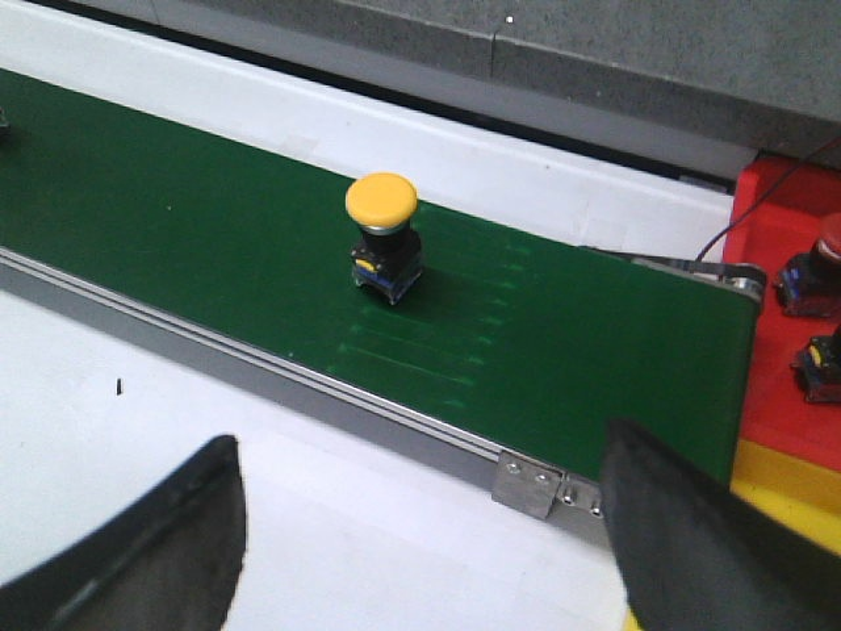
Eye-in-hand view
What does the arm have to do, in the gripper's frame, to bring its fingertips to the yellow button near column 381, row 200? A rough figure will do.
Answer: 2 cm to the left, then 0 cm up, then 23 cm forward.
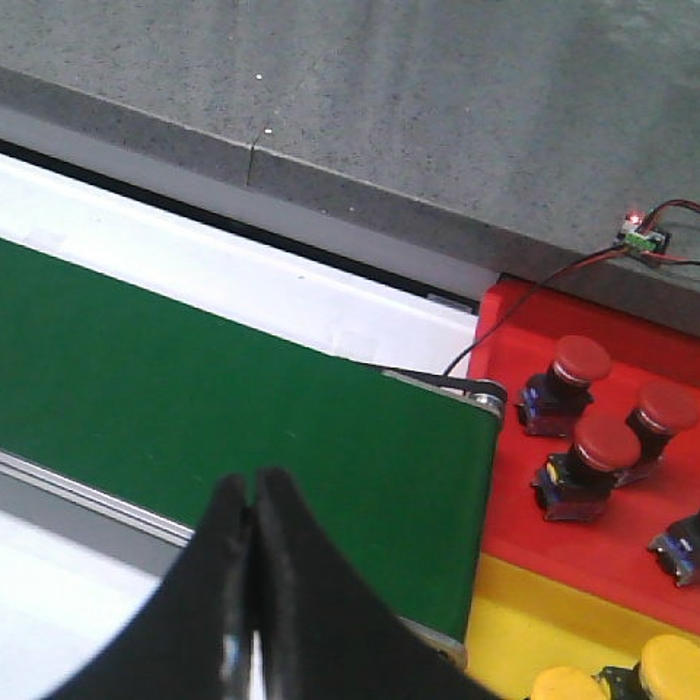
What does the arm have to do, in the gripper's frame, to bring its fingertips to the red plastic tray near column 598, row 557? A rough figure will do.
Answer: 22 cm to the right, then 23 cm down, then 29 cm forward.
